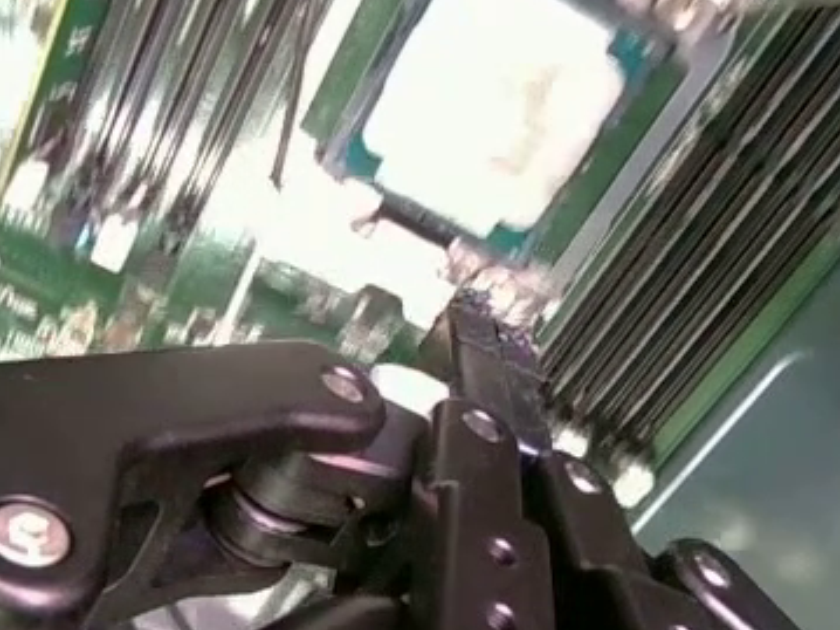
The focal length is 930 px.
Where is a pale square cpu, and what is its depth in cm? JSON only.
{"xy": [490, 92], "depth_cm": 18.9}
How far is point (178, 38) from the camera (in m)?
0.188
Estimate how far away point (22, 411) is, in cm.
8.2
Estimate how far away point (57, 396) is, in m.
0.086
